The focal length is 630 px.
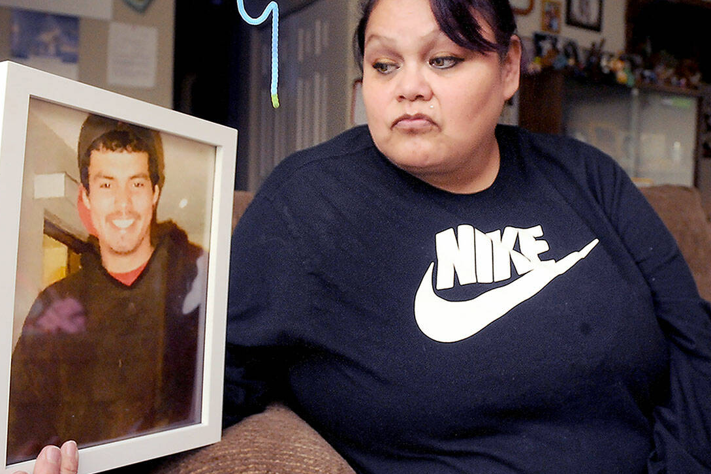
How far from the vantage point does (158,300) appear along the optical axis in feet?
1.61

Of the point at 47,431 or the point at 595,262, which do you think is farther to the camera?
the point at 595,262

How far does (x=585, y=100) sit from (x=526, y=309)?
3.40 meters

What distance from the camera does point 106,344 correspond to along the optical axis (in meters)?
0.45

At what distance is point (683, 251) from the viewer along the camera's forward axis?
1.52 meters

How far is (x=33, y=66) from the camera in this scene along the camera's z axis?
96.2 inches

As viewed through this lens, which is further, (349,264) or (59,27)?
(59,27)

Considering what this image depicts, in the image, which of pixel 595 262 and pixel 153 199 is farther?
pixel 595 262

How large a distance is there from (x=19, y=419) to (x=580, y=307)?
0.60m

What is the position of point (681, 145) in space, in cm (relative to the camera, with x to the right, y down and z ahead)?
(214, -60, 419)

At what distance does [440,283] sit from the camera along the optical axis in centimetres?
74

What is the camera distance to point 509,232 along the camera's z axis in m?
0.80

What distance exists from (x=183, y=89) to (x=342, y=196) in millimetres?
3365

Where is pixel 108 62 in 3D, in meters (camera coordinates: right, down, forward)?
(-1.04, -0.73, 2.61)

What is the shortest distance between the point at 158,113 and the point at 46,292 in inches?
6.1

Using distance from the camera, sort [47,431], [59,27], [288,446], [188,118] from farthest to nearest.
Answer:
1. [59,27]
2. [288,446]
3. [188,118]
4. [47,431]

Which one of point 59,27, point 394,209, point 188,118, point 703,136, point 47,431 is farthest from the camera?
point 703,136

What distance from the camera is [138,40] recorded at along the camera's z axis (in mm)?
2640

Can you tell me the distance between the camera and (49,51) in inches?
97.7

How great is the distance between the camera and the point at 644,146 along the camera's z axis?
13.4ft

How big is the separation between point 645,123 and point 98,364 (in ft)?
13.8

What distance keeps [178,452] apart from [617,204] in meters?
0.65

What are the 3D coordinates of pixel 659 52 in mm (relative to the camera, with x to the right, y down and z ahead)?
(2106, -1278, 4425)
